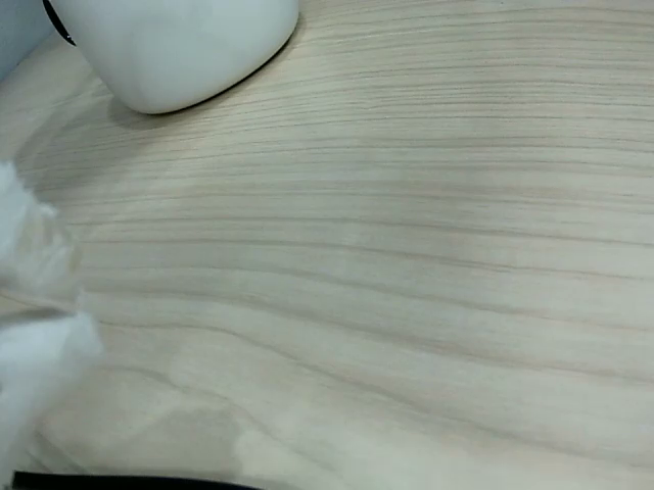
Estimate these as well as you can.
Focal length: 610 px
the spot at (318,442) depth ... 9.5 centimeters
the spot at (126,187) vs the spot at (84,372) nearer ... The spot at (84,372)
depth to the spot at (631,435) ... 7.5 centimeters
